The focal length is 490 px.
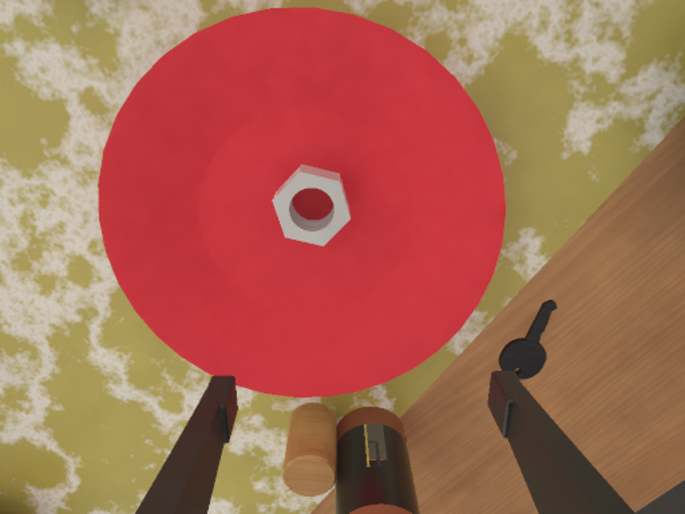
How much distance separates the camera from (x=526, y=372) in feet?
0.931

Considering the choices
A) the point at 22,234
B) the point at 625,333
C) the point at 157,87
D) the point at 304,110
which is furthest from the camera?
the point at 625,333

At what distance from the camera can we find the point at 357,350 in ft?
0.865

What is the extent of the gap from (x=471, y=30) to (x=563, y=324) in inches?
6.43

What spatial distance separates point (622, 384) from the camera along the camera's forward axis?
0.955ft

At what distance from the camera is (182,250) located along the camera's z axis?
247 mm

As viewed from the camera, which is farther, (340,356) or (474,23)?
(340,356)

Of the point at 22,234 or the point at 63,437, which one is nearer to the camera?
the point at 22,234

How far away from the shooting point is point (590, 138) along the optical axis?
237 mm

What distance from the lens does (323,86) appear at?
0.219 meters

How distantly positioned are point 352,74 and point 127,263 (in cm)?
13.7

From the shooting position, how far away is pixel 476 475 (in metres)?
0.316

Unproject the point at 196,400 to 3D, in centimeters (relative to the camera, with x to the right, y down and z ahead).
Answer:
(-8.6, 8.5, 29.2)

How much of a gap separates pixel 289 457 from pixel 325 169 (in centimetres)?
14.9

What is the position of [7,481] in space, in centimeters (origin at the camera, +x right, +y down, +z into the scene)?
(-21.2, 14.2, 31.3)

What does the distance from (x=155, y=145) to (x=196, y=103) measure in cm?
2.6

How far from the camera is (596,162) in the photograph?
242 mm

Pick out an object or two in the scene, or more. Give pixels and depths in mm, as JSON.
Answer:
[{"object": "cylinder", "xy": [311, 450], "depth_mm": 256}, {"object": "nut", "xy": [304, 225], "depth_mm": 237}, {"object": "plate", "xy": [229, 167], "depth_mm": 237}, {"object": "key", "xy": [527, 347], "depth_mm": 277}]
